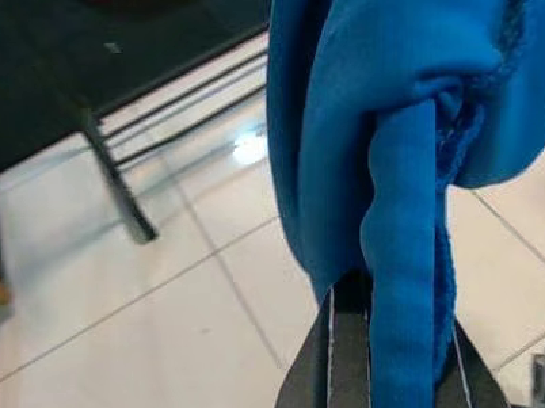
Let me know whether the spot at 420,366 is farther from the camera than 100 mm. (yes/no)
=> no
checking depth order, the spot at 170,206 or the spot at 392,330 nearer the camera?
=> the spot at 392,330
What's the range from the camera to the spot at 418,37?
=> 82 mm
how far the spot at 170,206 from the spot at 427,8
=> 1173 mm
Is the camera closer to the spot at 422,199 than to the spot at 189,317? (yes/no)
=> yes
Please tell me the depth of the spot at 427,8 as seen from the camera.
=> 84 mm
